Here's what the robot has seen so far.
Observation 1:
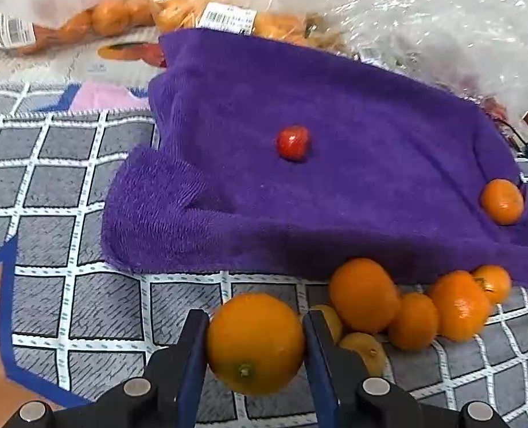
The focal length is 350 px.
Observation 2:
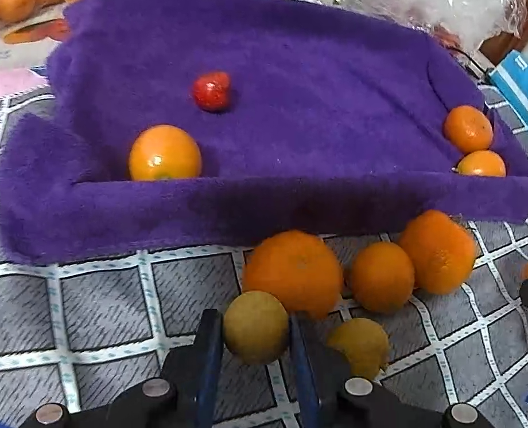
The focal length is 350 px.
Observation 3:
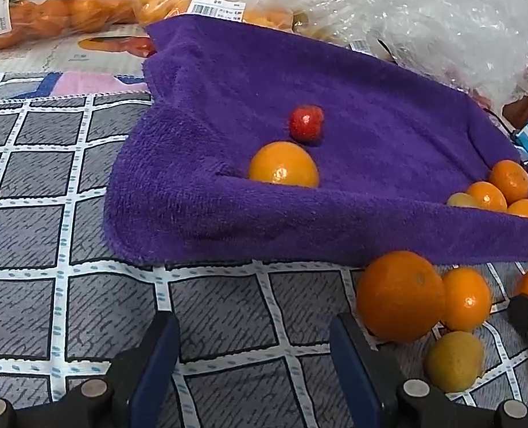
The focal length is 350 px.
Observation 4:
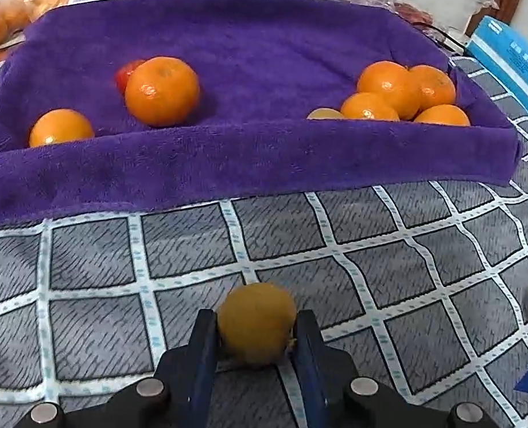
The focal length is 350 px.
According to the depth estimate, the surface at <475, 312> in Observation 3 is 14.5 centimetres from the camera.
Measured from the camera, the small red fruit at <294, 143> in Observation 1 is 23.3 centimetres away.
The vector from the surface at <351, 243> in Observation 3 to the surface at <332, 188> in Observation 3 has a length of 5.2 centimetres.
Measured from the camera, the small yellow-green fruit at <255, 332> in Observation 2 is 10.8 centimetres away.
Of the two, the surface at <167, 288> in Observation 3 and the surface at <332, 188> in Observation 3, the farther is the surface at <332, 188> in Observation 3.
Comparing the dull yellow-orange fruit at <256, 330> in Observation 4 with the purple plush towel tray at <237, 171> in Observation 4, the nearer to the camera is the dull yellow-orange fruit.
